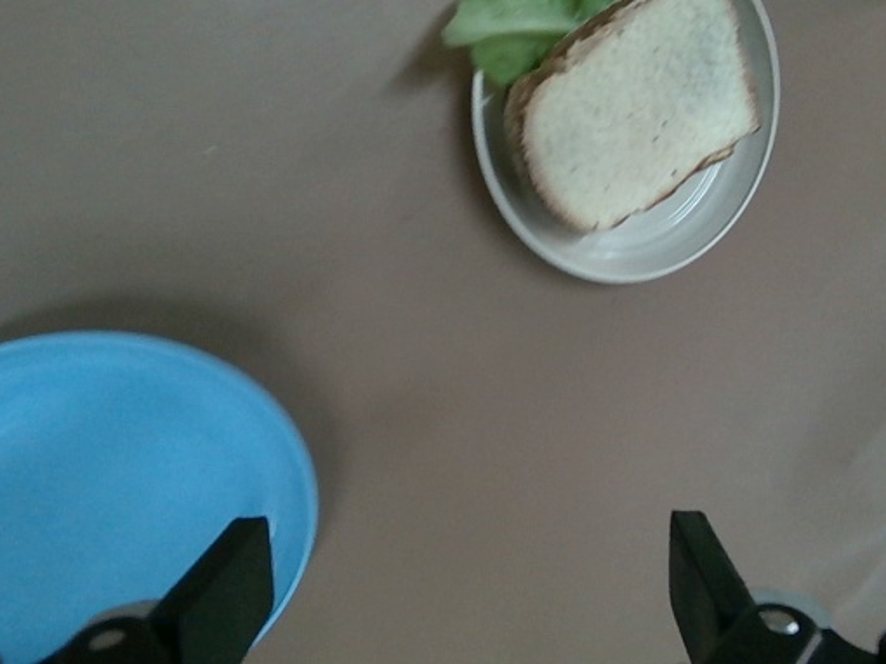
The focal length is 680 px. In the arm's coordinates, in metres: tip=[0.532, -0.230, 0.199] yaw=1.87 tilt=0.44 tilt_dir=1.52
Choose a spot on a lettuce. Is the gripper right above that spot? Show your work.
Lettuce: at (534, 0)
Spot straight below the gripper: (335, 310)
Error right in the picture ≈ 0.101 m
Error up in the picture ≈ 0.152 m
Picture right, in the arm's axes = (cos(yaw), sin(yaw)) = (cos(1.87), sin(1.87)) = (-0.295, 0.956)
Picture up, in the arm's axes = (-sin(yaw), cos(yaw)) = (-0.956, -0.295)
Move = error right × picture right + error up × picture up = 0.101 × (-0.295, 0.956) + 0.152 × (-0.956, -0.295) = (-0.175, 0.052) m
Target = tip + move = (0.532, -0.230) + (-0.175, 0.052) = (0.357, -0.178) m
Distance to move = √((-0.175)² + 0.052²) = 0.183 m
Lined up (within 0.02 m)? 0.183 ≥ 0.02, so no
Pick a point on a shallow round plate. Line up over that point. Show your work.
Shallow round plate: at (628, 252)
Spot straight below the gripper: (335, 310)
Error right in the picture ≈ 0.171 m
Error up in the picture ≈ 0.015 m
Picture right, in the arm's axes = (cos(yaw), sin(yaw)) = (cos(1.87), sin(1.87)) = (-0.295, 0.956)
Picture up, in the arm's axes = (-sin(yaw), cos(yaw)) = (-0.956, -0.295)
Move = error right × picture right + error up × picture up = 0.171 × (-0.295, 0.956) + 0.015 × (-0.956, -0.295) = (-0.065, 0.159) m
Target = tip + move = (0.532, -0.230) + (-0.065, 0.159) = (0.467, -0.071) m
Distance to move = √((-0.065)² + 0.159²) = 0.172 m
Lined up before moving (within 0.02 m)? 0.172 ≥ 0.02, so no
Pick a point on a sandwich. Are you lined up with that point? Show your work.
Sandwich: at (638, 91)
Spot straight below the gripper: (335, 310)
Error right in the picture ≈ 0.153 m
Error up in the picture ≈ 0.108 m
Picture right, in the arm's axes = (cos(yaw), sin(yaw)) = (cos(1.87), sin(1.87)) = (-0.295, 0.956)
Picture up, in the arm's axes = (-sin(yaw), cos(yaw)) = (-0.956, -0.295)
Move = error right × picture right + error up × picture up = 0.153 × (-0.295, 0.956) + 0.108 × (-0.956, -0.295) = (-0.148, 0.114) m
Target = tip + move = (0.532, -0.230) + (-0.148, 0.114) = (0.384, -0.116) m
Distance to move = √((-0.148)² + 0.114²) = 0.187 m
Lined up (within 0.02 m)? 0.187 ≥ 0.02, so no
